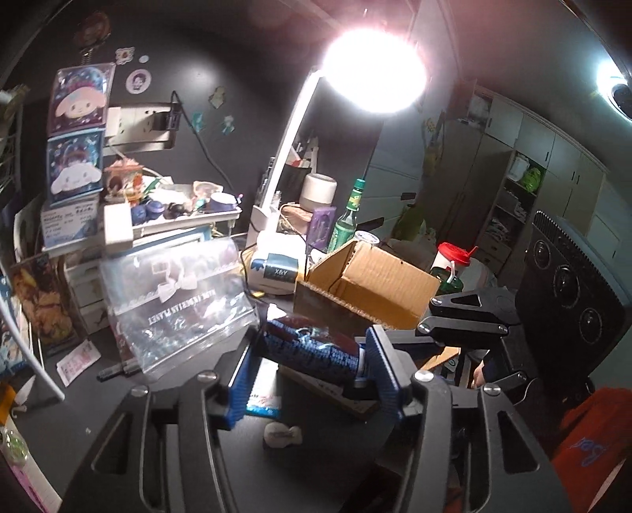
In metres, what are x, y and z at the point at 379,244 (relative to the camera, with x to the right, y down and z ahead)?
(0.369, -0.125, 1.346)

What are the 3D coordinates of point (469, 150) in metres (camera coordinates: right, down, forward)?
(1.675, -1.262, 2.011)

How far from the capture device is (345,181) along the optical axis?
2.164 ft

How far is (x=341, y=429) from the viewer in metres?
0.273

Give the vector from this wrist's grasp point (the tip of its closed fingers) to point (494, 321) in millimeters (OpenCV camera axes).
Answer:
(129, 5, 5)

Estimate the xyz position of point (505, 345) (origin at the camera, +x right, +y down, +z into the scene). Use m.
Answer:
(0.126, 0.052, 0.118)

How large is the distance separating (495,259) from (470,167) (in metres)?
1.093

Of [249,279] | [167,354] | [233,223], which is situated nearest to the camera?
[167,354]

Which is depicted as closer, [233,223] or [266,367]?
[266,367]

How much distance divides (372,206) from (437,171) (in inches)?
71.54

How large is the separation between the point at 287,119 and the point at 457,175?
2.358 meters

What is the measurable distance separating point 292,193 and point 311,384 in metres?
0.518

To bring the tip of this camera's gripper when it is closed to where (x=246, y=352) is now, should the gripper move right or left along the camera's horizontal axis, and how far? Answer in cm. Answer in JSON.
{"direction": "left", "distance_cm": 2.9}

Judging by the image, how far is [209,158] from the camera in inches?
18.68

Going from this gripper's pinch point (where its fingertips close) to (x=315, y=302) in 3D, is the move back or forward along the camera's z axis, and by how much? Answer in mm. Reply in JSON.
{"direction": "forward", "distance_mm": 105}

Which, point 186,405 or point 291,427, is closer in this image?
point 186,405

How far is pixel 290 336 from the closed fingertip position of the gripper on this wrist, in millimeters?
31

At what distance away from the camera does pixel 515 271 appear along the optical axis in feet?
6.935

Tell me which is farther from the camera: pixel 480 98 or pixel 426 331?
pixel 480 98

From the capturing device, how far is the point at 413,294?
0.357 m

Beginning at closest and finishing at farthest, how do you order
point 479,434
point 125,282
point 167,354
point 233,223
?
point 479,434, point 125,282, point 167,354, point 233,223

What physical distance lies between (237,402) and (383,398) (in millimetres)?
56

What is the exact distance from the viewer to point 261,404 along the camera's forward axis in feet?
0.903

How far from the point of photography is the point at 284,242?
0.495 metres

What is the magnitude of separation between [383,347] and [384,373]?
0.013 m

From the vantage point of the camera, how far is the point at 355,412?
0.945 feet

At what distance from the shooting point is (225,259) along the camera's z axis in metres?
0.381
